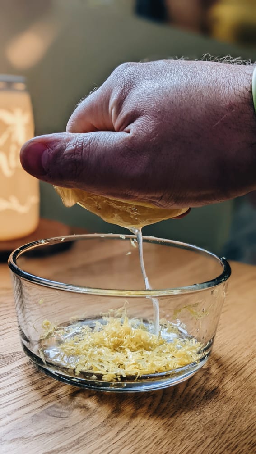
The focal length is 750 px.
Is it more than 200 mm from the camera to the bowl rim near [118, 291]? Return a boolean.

true

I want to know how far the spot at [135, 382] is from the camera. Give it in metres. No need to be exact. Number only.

0.47

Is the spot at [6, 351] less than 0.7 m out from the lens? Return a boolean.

true

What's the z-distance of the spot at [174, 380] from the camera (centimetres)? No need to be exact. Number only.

49

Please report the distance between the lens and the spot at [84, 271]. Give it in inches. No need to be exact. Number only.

26

